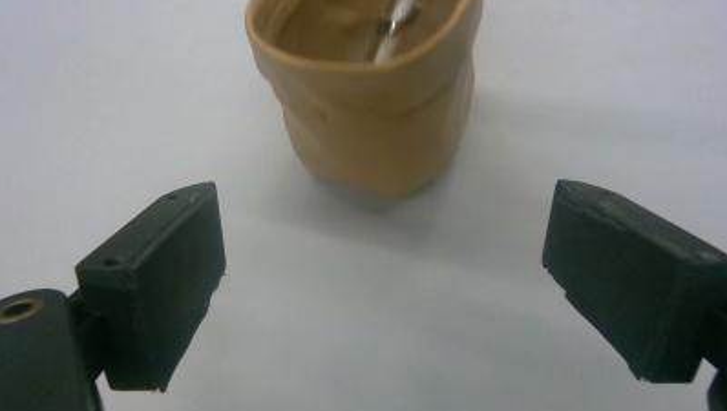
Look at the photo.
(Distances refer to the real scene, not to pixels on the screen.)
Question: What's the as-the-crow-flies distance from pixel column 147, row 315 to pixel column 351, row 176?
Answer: 98 mm.

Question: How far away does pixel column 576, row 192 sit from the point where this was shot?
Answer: 87 mm.

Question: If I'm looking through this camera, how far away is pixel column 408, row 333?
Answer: 145 mm.

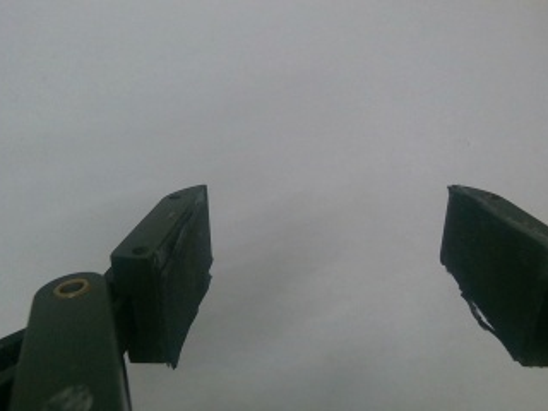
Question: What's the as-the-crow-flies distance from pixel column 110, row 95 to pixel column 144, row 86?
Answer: 15 mm.

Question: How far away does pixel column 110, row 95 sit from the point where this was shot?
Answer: 165 mm.

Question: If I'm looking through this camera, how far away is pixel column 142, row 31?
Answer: 184 mm.

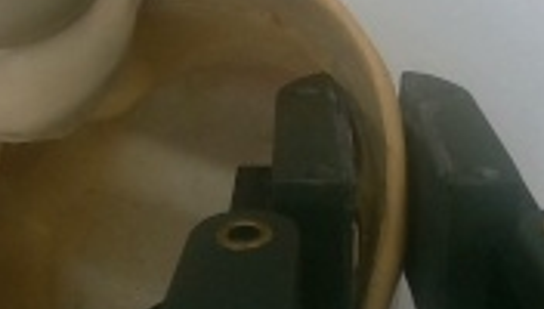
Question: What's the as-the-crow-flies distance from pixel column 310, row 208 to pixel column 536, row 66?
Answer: 107 mm.

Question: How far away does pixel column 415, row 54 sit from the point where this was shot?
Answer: 169 mm.

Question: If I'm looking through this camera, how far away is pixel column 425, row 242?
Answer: 86 mm.

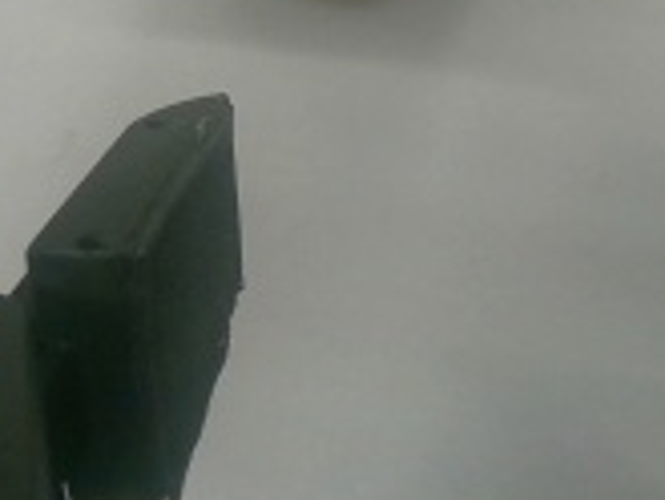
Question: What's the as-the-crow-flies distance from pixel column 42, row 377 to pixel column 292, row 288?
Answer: 90 mm.

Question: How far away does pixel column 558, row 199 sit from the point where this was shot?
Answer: 162 mm.

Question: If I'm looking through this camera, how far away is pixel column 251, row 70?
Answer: 187 mm.

